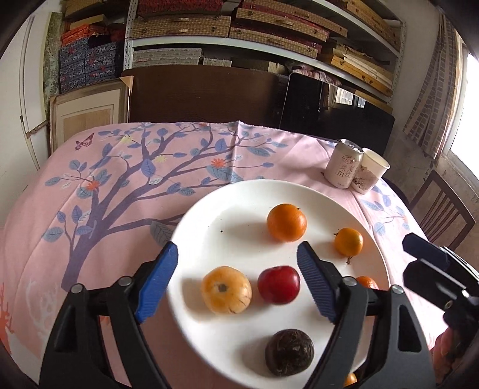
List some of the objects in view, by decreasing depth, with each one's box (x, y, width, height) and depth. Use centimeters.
1. paper cup: [351, 148, 39, 46]; 28.9 cm
2. white plate: [167, 180, 222, 209]; 21.6 cm
3. small orange fruit: [267, 203, 40, 39]; 19.1 cm
4. small orange fruit: [334, 228, 29, 36]; 19.0 cm
5. small orange fruit: [356, 276, 23, 13]; 13.7 cm
6. small orange fruit: [201, 266, 51, 48]; 13.0 cm

